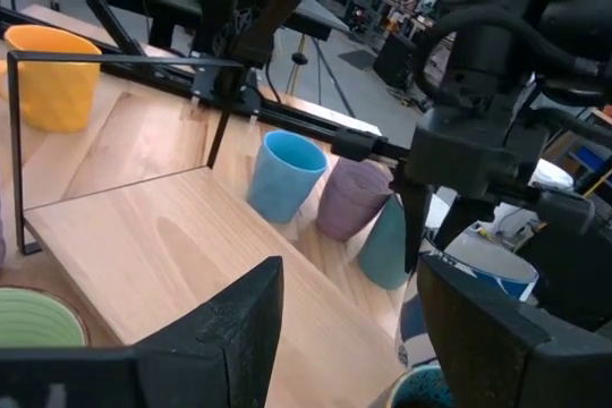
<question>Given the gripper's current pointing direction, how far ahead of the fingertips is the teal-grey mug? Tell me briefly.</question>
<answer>32.6 centimetres from the fingertips.</answer>
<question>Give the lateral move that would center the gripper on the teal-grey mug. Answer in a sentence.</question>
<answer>That's 7.6 centimetres right.</answer>
